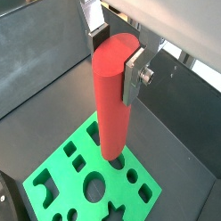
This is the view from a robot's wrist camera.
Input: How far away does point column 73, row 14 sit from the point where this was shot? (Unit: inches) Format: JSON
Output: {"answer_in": 24.6}
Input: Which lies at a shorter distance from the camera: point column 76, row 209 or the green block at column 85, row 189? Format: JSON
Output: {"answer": "point column 76, row 209"}
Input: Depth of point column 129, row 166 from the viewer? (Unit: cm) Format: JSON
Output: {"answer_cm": 34.6}
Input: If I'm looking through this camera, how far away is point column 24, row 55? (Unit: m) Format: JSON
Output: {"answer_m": 0.572}
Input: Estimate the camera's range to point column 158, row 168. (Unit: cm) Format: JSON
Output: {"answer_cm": 39.7}
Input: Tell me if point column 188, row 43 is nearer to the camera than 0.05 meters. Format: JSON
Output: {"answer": false}
